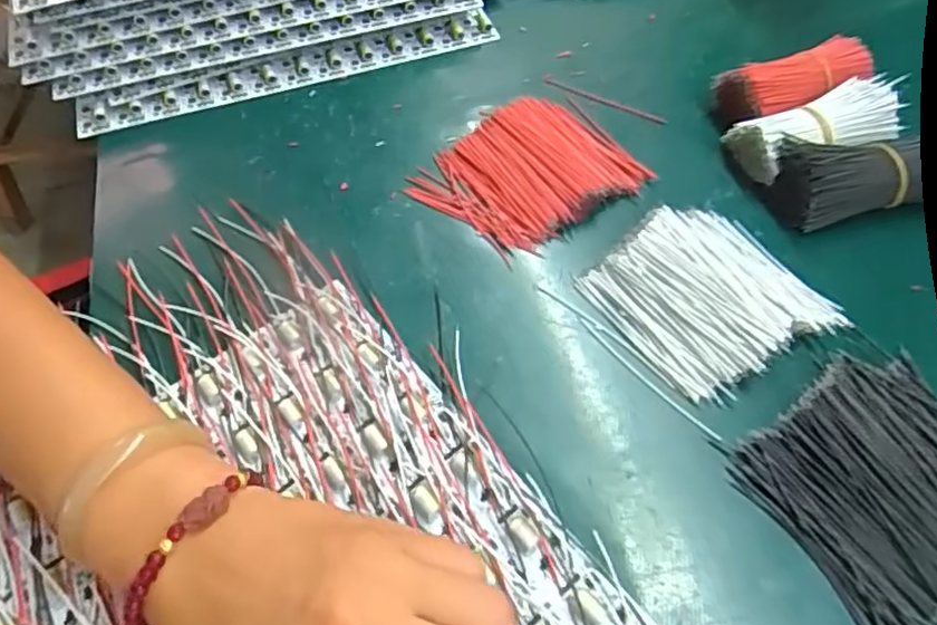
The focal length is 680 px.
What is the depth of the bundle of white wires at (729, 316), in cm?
34.4
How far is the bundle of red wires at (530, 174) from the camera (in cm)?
40.4
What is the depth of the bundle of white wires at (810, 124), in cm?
39.8
